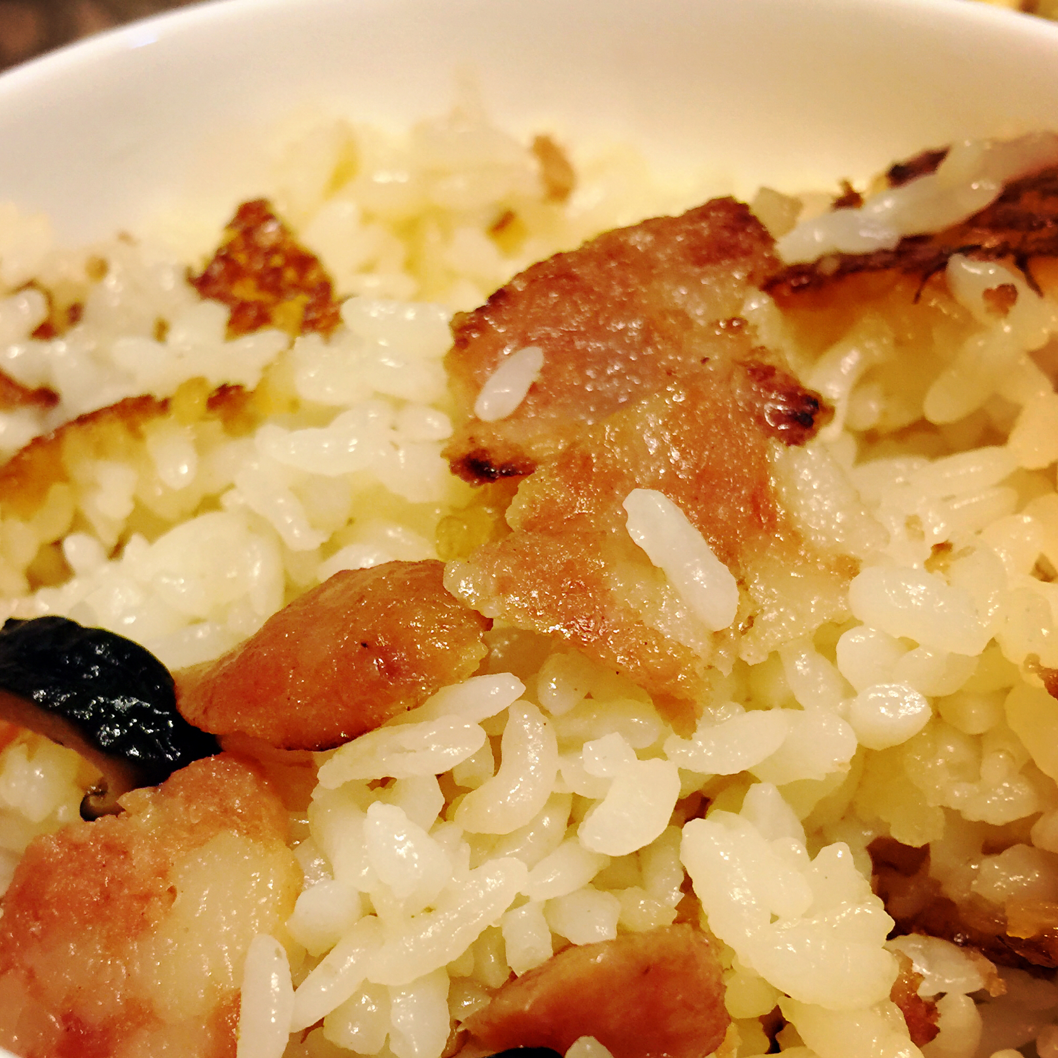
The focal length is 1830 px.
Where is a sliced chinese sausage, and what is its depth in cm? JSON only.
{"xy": [629, 433], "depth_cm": 11.0}
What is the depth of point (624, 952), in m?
0.097
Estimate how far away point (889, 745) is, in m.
0.108
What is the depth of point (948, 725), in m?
0.110
